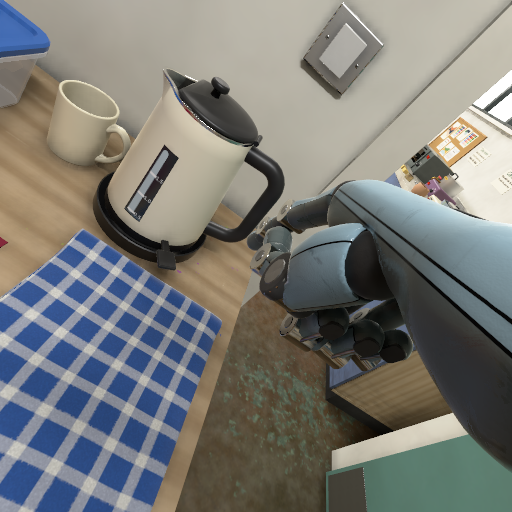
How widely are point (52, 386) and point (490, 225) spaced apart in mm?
362

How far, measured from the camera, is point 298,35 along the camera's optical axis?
48.7 cm

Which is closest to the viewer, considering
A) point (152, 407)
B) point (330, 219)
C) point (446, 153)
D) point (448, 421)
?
point (330, 219)

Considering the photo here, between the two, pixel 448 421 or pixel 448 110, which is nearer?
pixel 448 110

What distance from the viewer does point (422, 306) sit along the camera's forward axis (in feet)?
0.23

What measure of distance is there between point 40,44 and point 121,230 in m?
0.27

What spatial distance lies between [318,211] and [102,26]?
0.59 metres

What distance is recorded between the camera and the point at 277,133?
579 mm

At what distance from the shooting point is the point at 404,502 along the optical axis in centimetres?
109.0

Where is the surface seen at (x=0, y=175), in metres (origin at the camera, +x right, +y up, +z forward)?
(-0.326, 0.103, 0.403)

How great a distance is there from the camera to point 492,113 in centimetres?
313.4

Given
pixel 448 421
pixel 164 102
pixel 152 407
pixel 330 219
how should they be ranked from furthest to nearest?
pixel 448 421 > pixel 164 102 > pixel 152 407 > pixel 330 219

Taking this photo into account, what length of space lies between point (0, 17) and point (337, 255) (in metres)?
0.58

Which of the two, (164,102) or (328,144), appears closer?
(164,102)

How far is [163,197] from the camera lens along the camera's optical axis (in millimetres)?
406

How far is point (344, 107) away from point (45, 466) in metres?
0.60

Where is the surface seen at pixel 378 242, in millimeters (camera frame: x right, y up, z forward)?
(38, 4, 98)

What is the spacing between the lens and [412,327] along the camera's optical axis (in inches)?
2.92

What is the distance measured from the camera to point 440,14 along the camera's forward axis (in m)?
0.44

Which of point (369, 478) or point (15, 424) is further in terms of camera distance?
point (369, 478)

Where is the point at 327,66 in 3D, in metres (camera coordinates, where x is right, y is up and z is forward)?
(0.111, 0.295, 0.491)

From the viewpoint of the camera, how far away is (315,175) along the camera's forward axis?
612 mm

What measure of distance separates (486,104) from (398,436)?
3.59 metres
